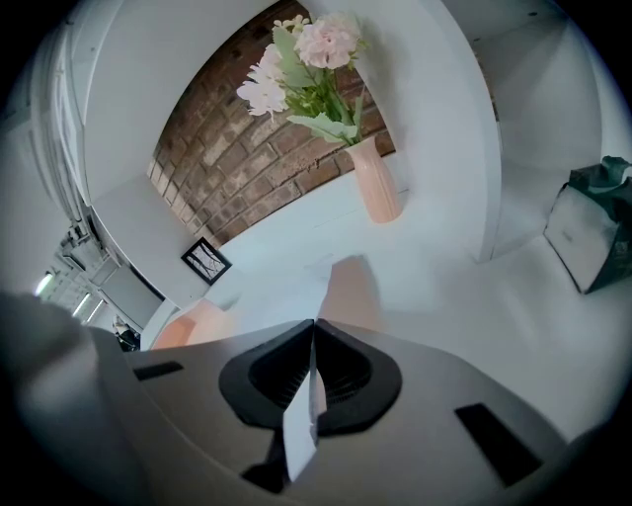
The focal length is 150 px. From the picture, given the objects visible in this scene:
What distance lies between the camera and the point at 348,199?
30.8 centimetres

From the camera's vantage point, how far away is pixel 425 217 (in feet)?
0.615

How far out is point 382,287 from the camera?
0.494 ft

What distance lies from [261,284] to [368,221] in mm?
245

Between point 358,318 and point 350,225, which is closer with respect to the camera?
point 358,318

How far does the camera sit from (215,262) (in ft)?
1.613

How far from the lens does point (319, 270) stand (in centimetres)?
23.1

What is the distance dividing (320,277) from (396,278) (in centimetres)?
10.5

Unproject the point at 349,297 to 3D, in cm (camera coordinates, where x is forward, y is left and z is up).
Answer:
(16.3, -3.8, -5.5)

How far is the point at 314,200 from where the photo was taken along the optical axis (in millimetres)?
327

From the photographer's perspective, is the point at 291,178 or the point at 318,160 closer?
the point at 318,160

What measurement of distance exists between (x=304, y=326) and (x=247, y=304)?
214 millimetres

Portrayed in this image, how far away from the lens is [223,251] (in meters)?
0.499

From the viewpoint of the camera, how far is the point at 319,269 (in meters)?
0.232

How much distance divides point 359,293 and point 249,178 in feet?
1.393

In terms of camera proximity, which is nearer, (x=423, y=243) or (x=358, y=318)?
(x=358, y=318)

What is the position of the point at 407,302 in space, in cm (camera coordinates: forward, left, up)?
(12.3, -8.6, -5.0)

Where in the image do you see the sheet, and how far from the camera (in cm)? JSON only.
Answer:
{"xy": [346, 288], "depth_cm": 17.6}
